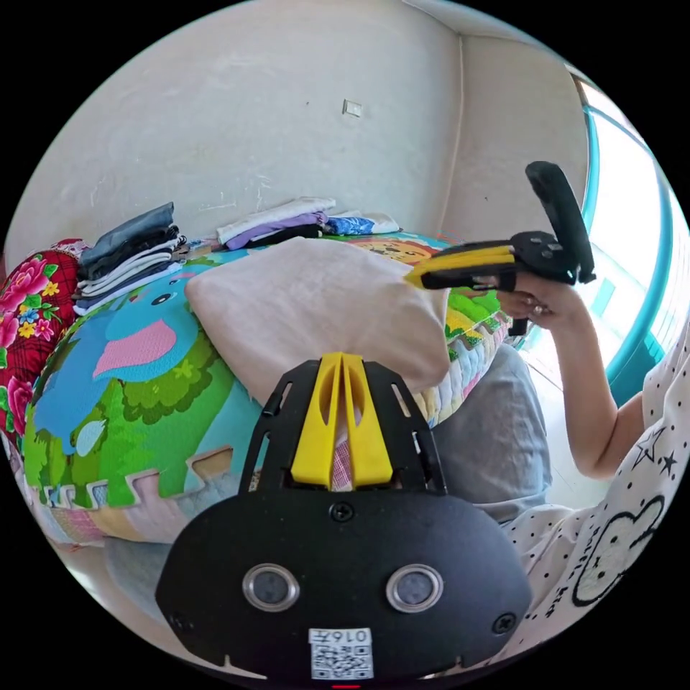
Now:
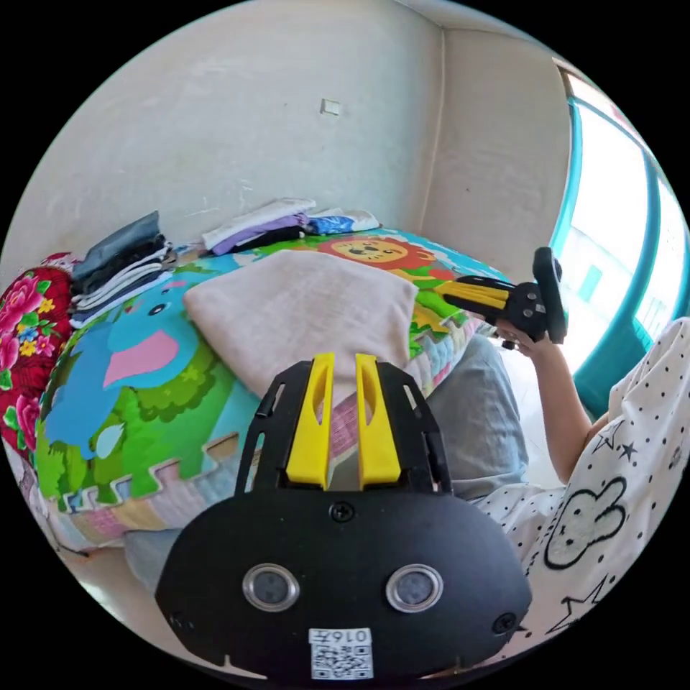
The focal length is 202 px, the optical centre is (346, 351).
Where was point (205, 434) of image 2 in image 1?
[193, 443]
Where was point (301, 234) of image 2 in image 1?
[319, 233]
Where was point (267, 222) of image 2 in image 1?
[285, 218]
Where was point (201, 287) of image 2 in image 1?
[205, 275]
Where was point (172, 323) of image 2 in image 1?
[173, 314]
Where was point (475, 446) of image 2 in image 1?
[500, 466]
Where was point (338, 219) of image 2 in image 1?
[358, 220]
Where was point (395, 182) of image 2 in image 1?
[415, 188]
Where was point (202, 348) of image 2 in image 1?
[201, 341]
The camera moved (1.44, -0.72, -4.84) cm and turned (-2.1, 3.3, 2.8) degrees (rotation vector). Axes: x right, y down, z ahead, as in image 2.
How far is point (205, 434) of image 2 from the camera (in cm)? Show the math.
Same point in image 1: (193, 443)
Lens distortion: too large to triangulate
Estimated depth ~ 19.3 cm
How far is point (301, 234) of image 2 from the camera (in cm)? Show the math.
Same point in image 1: (319, 233)
Lens distortion: too large to triangulate
Estimated depth ~ 76.8 cm
